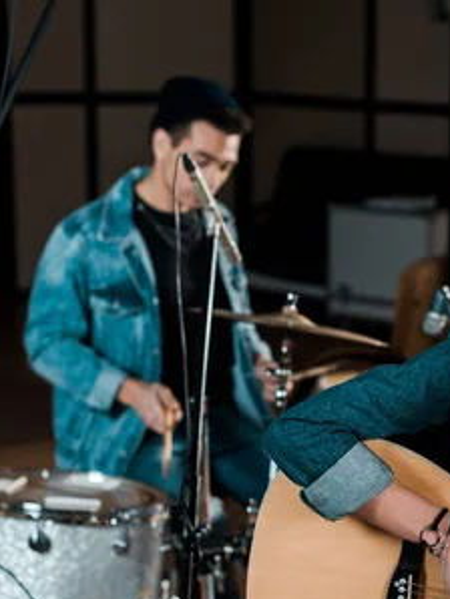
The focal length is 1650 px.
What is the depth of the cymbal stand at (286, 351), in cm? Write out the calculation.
Edge pixels: (291, 291), (281, 411)
Physical size across the view ≈ 22.8 cm
Size in the image = sqrt((291 - 281)^2 + (411 - 291)^2) = 120 px
Distance = focal length * physical size / size in the image = 1650 * 22.8 / 120 = 313.5 cm
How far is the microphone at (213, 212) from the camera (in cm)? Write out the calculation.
Edge pixels: (183, 152), (234, 260)
Physical size across the view ≈ 19.8 cm
Size in the image = sqrt((234 - 183)^2 + (260 - 152)^2) = 119 px
Distance = focal length * physical size / size in the image = 1650 * 19.8 / 119 = 274.5 cm
